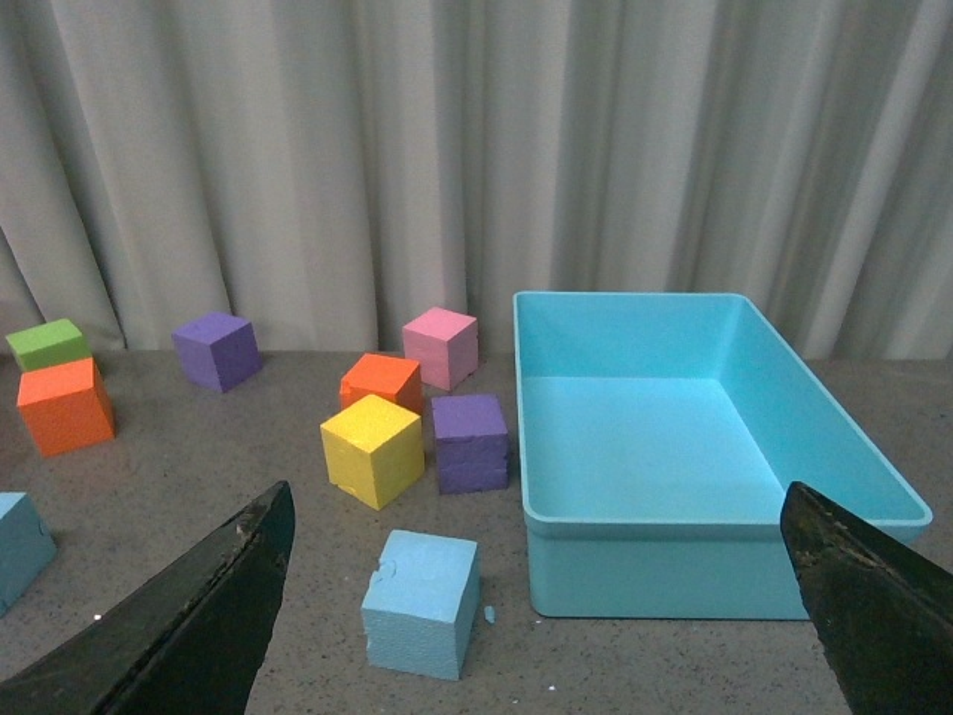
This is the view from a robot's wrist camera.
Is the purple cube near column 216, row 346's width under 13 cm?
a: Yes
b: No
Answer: a: Yes
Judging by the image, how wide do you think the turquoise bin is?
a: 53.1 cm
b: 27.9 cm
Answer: b: 27.9 cm
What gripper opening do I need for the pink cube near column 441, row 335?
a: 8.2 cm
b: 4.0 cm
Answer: a: 8.2 cm
